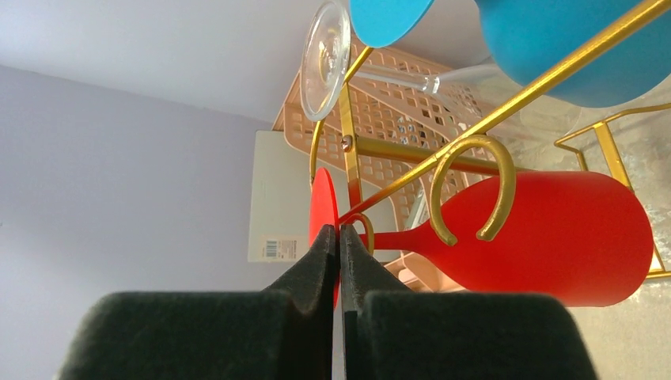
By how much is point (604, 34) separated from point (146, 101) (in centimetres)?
80.4

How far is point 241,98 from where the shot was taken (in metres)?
0.711

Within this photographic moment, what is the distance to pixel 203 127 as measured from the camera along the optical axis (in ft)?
2.468

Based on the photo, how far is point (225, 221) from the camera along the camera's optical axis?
0.738 meters

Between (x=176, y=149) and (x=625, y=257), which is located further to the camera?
(x=176, y=149)

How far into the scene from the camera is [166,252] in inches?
26.74

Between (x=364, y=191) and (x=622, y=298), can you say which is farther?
(x=364, y=191)

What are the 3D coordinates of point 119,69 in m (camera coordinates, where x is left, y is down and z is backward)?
(0.405, -0.229, -0.617)

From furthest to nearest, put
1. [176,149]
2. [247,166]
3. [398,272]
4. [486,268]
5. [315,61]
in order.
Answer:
[247,166], [176,149], [398,272], [315,61], [486,268]

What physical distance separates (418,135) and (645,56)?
0.382m

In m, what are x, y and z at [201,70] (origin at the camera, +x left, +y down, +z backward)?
(0.251, -0.224, -0.610)

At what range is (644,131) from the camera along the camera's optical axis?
34.0cm

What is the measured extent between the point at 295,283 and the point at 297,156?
0.531 metres

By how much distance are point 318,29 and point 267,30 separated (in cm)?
33.3

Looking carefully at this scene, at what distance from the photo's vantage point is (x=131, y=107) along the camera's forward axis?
0.698 m

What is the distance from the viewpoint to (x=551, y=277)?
17.0 cm

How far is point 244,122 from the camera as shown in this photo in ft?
2.602
